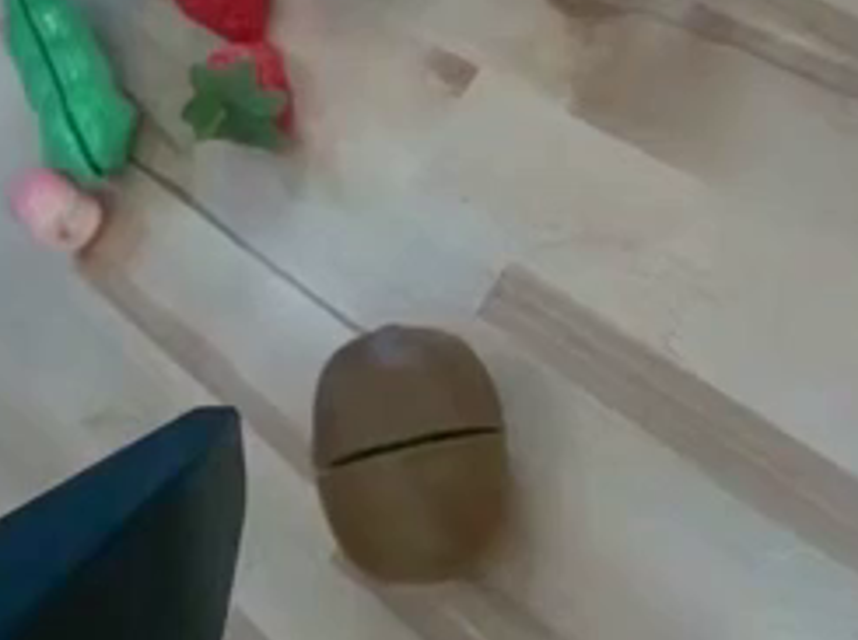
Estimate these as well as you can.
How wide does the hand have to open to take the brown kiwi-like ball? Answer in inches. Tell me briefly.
About 1.8 inches.
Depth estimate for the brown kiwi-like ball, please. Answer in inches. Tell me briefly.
Maybe 10.9 inches.
